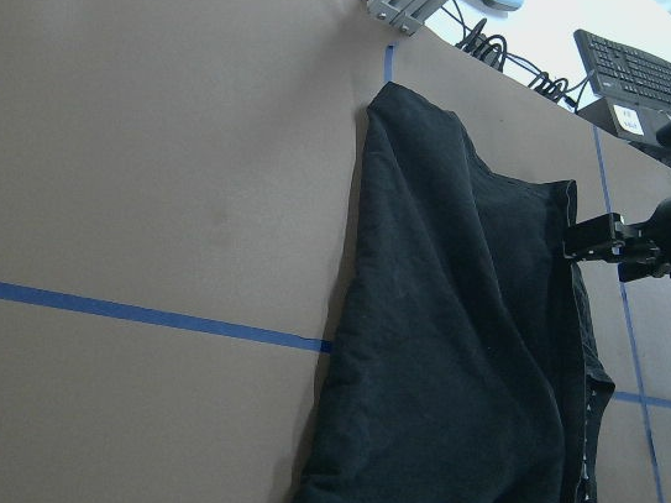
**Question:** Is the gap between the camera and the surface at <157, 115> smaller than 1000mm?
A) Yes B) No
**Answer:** A) Yes

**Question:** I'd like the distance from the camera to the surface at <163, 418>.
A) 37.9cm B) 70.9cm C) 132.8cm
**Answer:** A) 37.9cm

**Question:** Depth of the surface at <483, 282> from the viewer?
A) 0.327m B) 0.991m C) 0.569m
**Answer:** C) 0.569m

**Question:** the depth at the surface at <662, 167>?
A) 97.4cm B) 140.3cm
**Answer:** A) 97.4cm

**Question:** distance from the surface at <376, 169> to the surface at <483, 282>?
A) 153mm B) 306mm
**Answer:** A) 153mm

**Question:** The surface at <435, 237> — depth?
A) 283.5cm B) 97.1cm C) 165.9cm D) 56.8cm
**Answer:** D) 56.8cm

